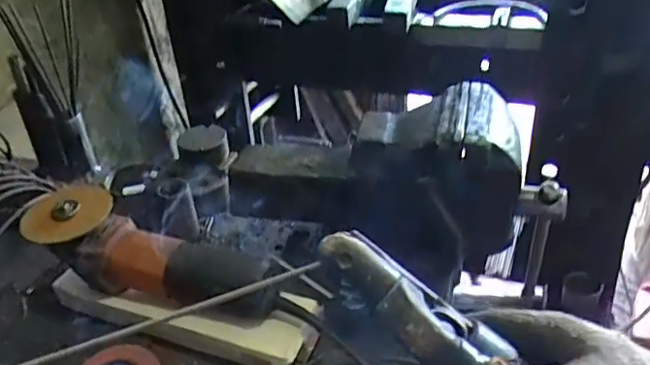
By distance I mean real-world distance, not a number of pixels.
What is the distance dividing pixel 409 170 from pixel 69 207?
1.200 ft

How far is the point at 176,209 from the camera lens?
779mm

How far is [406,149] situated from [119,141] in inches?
43.69

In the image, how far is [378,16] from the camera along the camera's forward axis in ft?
3.857

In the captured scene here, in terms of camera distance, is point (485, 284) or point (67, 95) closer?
point (67, 95)

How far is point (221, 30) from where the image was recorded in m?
1.370

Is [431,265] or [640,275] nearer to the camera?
[431,265]

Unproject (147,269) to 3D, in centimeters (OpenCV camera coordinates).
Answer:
(-18.4, 9.0, 59.5)

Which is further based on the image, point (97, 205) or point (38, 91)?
point (38, 91)

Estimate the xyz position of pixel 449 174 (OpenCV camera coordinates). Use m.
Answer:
(0.124, -0.008, 0.567)

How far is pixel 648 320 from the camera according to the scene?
1.319m

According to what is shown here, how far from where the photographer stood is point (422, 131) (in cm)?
56.6

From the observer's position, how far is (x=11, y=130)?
1127mm

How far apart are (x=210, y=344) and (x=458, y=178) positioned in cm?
30.3

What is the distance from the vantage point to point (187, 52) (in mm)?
1485

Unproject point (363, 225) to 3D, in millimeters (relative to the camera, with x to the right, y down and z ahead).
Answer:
(45, 50, 666)

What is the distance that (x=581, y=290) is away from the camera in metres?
1.387

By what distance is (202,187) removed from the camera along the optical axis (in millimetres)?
783

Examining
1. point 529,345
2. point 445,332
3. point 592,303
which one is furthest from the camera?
point 592,303

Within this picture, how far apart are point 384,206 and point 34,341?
0.422 m

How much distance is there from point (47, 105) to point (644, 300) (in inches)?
55.76

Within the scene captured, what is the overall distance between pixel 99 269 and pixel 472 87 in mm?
436

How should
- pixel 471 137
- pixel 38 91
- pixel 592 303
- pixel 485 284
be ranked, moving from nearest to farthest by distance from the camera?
pixel 471 137 → pixel 38 91 → pixel 592 303 → pixel 485 284
